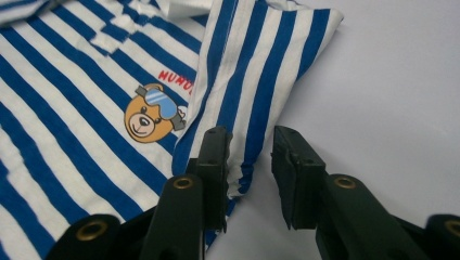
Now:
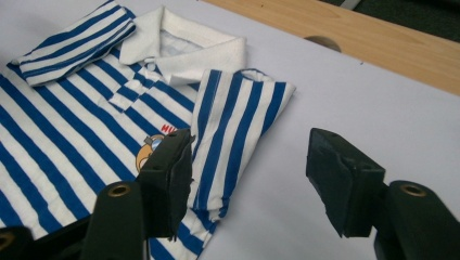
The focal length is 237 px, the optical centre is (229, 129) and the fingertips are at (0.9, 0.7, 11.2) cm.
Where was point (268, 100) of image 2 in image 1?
[305, 34]
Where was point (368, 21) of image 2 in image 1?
out of view
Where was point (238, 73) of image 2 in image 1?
[261, 0]
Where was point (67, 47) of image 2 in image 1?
out of view
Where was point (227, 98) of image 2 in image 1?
[247, 32]
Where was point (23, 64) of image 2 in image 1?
out of view
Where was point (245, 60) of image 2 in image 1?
out of view
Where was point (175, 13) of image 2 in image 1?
out of view
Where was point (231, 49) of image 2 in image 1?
out of view
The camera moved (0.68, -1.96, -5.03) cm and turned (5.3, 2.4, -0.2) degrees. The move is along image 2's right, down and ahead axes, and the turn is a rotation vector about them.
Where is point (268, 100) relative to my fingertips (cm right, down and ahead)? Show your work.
Same point in image 1: (305, 34)
Lens distortion: small
With the camera's turn undone = (305, 34) rotated by (-5.3, -2.4, 0.2) degrees = (292, 60)
Parallax in y = 60 - 100 = -40 px
Pixels from centre = 60 - 129 = -69 px
Depth = (focal length × move down - pixels from centre × move ahead) / parallax = (237 × (-1.96) - (-69) × (-5.03)) / (-40) = (-464.52 - 347.07) / (-40) = -811.59 / (-40) = 20.3 cm
Right of the camera = (x - centre x) × depth / focal length = (268 - 229) × 20.3 / 237 = 3.3 cm
Down from the camera = (y - centre y) × depth / focal length = (100 - 129) × 20.3 / 237 = -2.5 cm
Offset = (right, down, depth) - fingertips = (3.3, -2.5, 20.3) - (0.9, 0.7, 11.2) = (2.4, -3.2, 9.1) cm
If I closed now, would that point be between the fingertips? no
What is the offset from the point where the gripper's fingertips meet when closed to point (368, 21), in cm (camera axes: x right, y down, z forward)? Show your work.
Same point in image 1: out of view, so can't triangulate
Estimated depth ≈ 28.0 cm
Right of the camera ≈ 16.6 cm
Down from the camera ≈ -13.0 cm
Offset = (right, down, depth) - fingertips = (16.6, -13.0, 28.0) - (0.9, 0.7, 11.2) = (15.7, -13.7, 16.8) cm
If I closed now, would that point be between the fingertips? no
